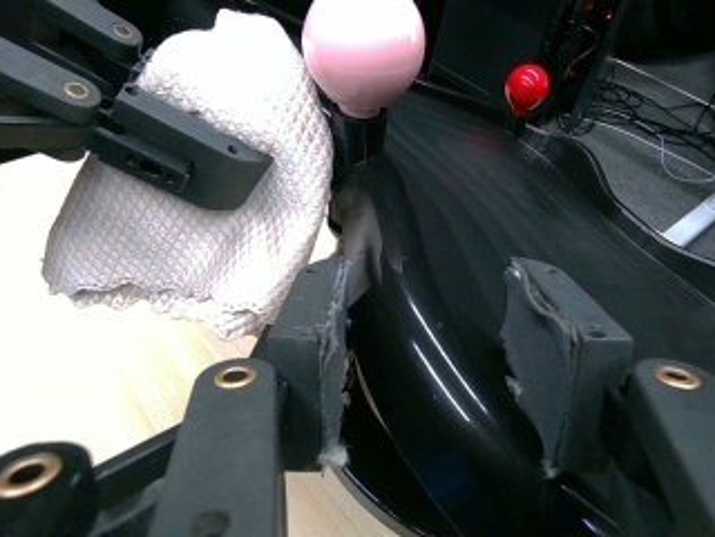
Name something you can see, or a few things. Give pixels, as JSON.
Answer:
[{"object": "black stand", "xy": [539, 224]}]

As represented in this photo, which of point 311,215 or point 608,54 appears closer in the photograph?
point 311,215

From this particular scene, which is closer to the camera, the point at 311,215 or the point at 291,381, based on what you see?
the point at 291,381

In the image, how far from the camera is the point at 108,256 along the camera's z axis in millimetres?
159

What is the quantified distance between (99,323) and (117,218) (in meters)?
0.241

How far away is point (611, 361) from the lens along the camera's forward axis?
0.234 feet

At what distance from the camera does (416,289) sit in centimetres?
10.0

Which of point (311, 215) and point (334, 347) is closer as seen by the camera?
point (334, 347)

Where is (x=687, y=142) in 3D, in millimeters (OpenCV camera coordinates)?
(1254, -481, 1764)

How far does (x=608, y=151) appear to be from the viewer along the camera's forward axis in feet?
5.557

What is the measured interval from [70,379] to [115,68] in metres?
0.260

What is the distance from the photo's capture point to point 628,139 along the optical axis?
1.749 metres

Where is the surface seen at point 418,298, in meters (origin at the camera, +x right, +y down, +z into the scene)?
(0.013, 0.006, 0.098)

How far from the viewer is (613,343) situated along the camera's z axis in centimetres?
7.1

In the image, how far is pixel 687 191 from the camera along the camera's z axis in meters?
1.564

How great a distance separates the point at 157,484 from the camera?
64 mm

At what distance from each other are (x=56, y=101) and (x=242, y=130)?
0.042 metres

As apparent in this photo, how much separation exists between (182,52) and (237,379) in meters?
0.097
